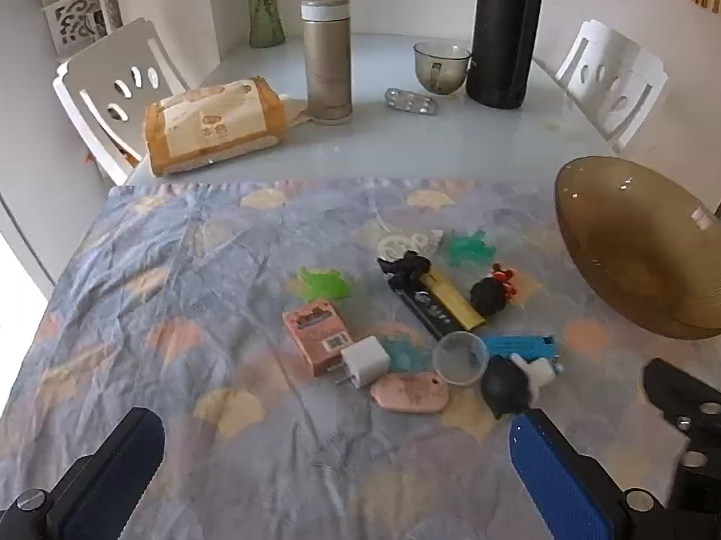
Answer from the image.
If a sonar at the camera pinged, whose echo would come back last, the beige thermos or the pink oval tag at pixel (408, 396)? The beige thermos.
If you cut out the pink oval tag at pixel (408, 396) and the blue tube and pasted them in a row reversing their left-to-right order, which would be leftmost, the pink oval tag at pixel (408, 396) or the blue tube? The blue tube.
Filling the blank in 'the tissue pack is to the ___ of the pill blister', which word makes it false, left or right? Right.
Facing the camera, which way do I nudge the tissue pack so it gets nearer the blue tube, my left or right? Left.
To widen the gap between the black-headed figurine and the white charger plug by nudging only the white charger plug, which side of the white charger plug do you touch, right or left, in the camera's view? Right.
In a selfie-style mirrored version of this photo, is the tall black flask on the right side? No.
